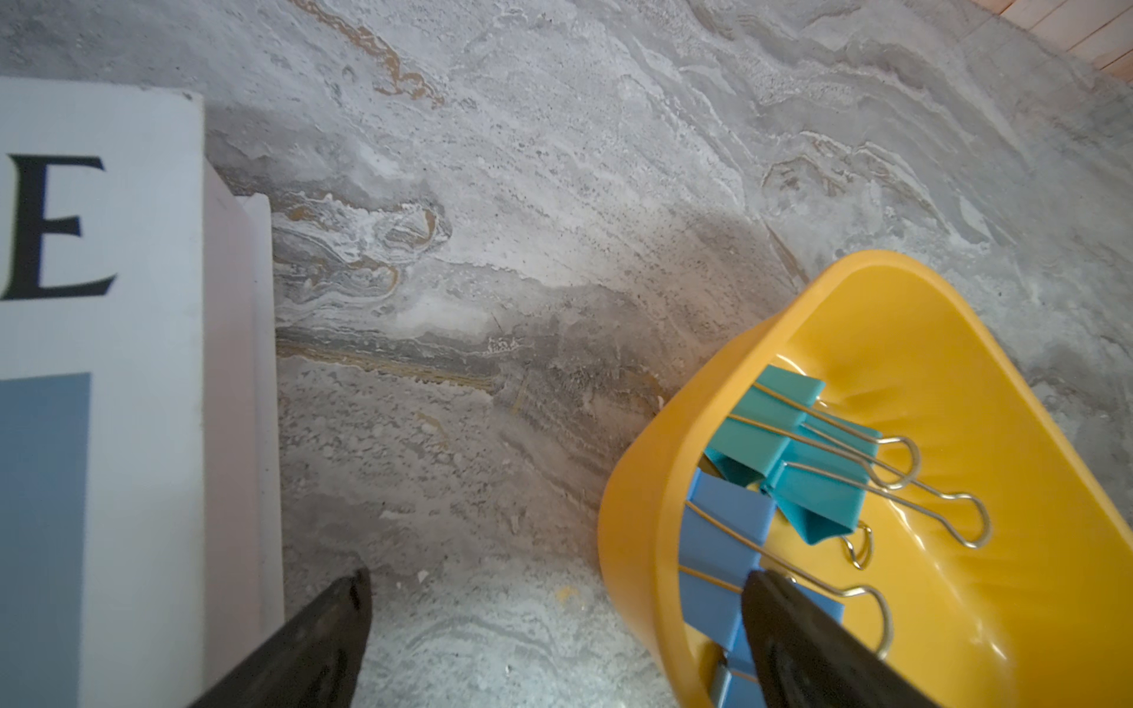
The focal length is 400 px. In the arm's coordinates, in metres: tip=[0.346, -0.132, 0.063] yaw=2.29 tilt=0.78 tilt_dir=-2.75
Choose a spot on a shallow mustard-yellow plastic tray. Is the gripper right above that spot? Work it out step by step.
Shallow mustard-yellow plastic tray: at (1012, 618)
Going straight down, the gripper lands at: (517, 545)
Error right in the image ≈ 0.221 m
Error up in the image ≈ -0.036 m
Image right, in the arm's axes = (cos(yaw), sin(yaw)) = (cos(2.29), sin(2.29)) = (-0.659, 0.752)
Image up, in the arm's axes = (-sin(yaw), cos(yaw)) = (-0.752, -0.659)
Move = error right × image right + error up × image up = 0.221 × (-0.659, 0.752) + (-0.036) × (-0.752, -0.659) = (-0.119, 0.190) m
New position = tip + move = (0.346, -0.132) + (-0.119, 0.190) = (0.227, 0.058) m
Distance to move = √((-0.119)² + 0.190²) = 0.224 m
Lined up (within 0.02 m)? 0.224 ≥ 0.02, so no
